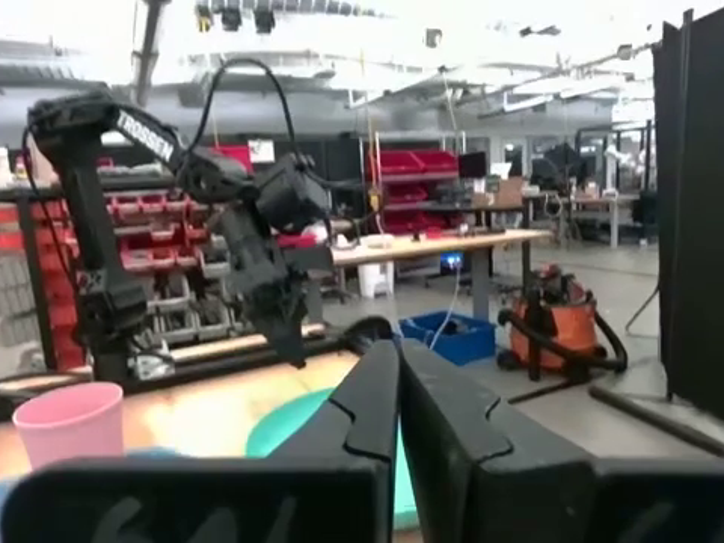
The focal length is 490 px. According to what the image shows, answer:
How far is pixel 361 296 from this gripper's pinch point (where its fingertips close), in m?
4.765

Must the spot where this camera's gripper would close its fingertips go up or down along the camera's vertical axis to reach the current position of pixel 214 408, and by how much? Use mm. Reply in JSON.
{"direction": "down", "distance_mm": 159}

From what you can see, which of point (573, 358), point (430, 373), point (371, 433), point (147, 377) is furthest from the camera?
point (573, 358)

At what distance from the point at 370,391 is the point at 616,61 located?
689.5 centimetres

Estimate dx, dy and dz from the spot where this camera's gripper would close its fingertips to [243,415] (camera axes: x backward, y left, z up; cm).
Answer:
(-49.8, 15.6, -16.1)

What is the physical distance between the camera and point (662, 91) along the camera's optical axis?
2354 mm

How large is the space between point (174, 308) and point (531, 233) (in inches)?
84.66

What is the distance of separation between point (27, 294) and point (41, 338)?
0.236m

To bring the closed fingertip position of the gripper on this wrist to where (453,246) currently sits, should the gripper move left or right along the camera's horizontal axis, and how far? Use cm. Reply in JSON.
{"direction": "right", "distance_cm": 50.9}

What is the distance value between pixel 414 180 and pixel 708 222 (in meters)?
3.327

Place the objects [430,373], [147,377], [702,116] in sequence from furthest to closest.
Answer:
1. [702,116]
2. [147,377]
3. [430,373]

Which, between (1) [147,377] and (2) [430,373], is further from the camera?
(1) [147,377]

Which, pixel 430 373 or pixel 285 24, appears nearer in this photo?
pixel 430 373

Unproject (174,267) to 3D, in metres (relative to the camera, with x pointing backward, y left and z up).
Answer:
(-2.283, 0.889, 0.018)

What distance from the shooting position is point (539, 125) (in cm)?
598.4

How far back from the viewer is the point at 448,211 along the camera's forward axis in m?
4.787

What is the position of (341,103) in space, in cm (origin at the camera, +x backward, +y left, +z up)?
(-550.8, 23.3, 188.8)

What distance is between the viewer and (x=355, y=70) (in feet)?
17.535

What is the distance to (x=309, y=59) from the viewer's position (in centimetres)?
512.8

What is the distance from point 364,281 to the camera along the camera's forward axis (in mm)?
4937

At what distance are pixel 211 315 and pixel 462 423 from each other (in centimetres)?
246.4

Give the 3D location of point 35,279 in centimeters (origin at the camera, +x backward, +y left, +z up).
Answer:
(-242.4, 166.6, -4.2)

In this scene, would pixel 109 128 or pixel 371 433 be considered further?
pixel 109 128

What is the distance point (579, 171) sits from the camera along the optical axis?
5.794 metres

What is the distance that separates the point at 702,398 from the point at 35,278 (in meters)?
3.249

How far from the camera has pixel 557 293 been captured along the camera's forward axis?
271.3cm

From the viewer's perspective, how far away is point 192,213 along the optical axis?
2.295 metres
